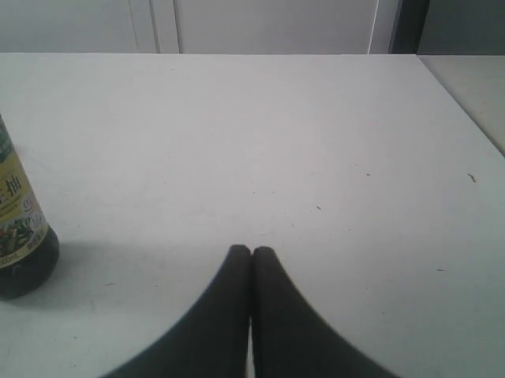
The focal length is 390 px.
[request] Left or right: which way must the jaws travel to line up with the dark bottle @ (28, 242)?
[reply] Left
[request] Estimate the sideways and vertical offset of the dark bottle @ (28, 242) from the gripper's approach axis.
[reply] 15.4 cm to the left; 7.0 cm down
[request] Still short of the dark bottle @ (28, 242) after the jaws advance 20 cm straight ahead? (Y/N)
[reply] N
